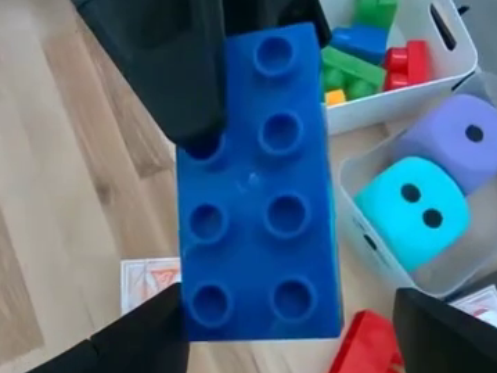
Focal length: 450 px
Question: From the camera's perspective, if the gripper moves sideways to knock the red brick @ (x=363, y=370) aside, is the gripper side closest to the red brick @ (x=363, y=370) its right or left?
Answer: right

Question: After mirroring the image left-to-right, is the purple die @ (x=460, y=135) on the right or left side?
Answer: left

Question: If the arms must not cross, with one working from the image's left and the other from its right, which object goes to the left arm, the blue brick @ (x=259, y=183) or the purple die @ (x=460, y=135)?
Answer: the blue brick

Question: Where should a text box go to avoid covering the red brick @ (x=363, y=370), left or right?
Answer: left

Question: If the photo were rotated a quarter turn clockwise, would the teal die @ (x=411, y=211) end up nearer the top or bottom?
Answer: bottom

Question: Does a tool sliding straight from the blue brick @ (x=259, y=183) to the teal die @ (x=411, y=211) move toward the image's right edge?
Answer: yes

